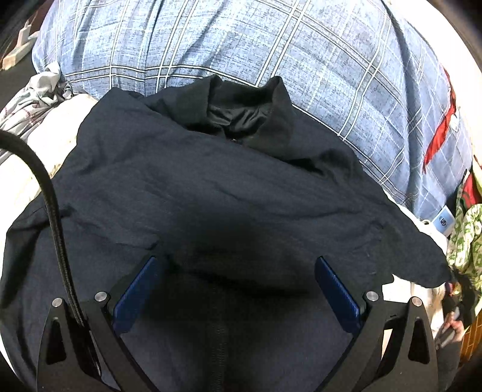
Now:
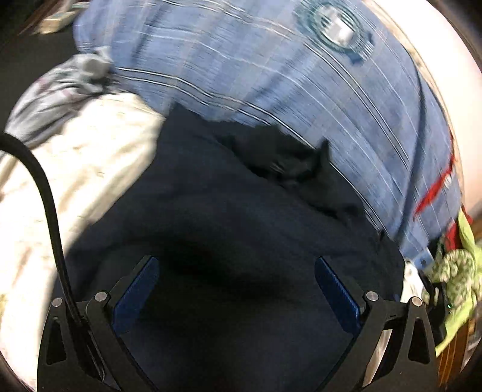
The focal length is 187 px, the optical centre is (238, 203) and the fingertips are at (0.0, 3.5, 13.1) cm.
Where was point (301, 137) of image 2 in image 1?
[249, 84]
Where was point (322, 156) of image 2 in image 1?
[273, 93]
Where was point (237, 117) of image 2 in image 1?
[173, 82]
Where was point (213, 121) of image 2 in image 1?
[151, 95]
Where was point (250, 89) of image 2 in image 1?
[179, 50]
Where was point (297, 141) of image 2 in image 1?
[241, 86]
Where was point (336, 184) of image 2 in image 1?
[303, 126]
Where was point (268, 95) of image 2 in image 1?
[199, 50]
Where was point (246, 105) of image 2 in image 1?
[179, 67]
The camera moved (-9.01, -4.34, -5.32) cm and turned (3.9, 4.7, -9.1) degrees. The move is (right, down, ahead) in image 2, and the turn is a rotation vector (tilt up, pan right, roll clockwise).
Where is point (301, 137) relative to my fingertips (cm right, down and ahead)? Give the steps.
Same point in image 1: (249, 84)
Lens distortion: noticeable, but triangulation still works here
With the camera's turn undone = (249, 84) rotated by (-3.9, -4.7, 9.1) degrees = (250, 104)
Shift in x = 250 − 301 = -51 px
Pixels from centre = 250 − 238 = 12 px
Depth = (focal length × move right − pixels from centre × move ahead) / shift = (187 × (-9.01) − 12 × (-5.32)) / (-51) = (-1684.87 − (-63.84)) / (-51) = -1621.03 / (-51) = 31.8 cm
Right of the camera ≈ 11.7 cm
Down from the camera ≈ -12.1 cm
Offset = (right, down, depth) − fingertips = (11.7, -12.1, 31.8) − (0.0, 3.5, 13.1) = (11.7, -15.6, 18.7) cm
Between the fingers? no
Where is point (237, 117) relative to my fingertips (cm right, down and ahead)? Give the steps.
Same point in image 1: (173, 82)
Lens distortion: too large to triangulate
Depth ≈ 29.5 cm
Right of the camera ≈ -0.1 cm
Down from the camera ≈ -14.6 cm
Offset = (right, down, depth) − fingertips = (-0.1, -14.6, 29.5) − (0.0, 3.5, 13.1) = (-0.1, -18.1, 16.4) cm
Between the fingers? no
